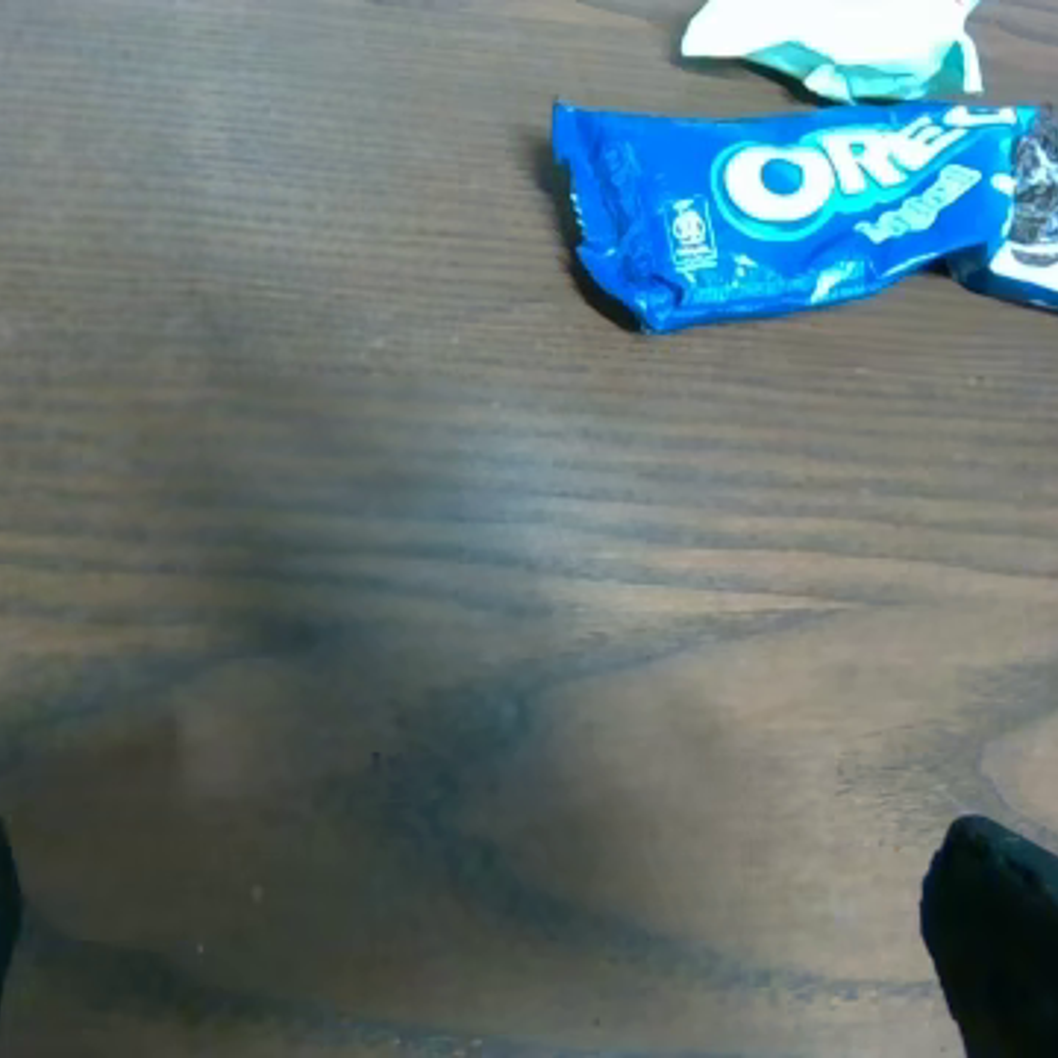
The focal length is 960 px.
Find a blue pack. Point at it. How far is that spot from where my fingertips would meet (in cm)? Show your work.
Where the fingertips would meet: pixel (455, 869), depth ≈ 9.5 cm
Blue pack: pixel (762, 216), depth ≈ 21.7 cm
Ahead = object depth − fingertip depth = 21.7 − 9.5 = 12.2 cm
Right of the fingertips ≈ 6.9 cm
Down from the fingertips ≈ -10.6 cm
Total distance = √(ahead² + right² + down²) = √(12.2² + 6.9² + (-10.6)²) = 17.6 cm
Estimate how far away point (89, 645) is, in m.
0.17
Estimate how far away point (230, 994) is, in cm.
15.5
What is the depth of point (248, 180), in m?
0.23
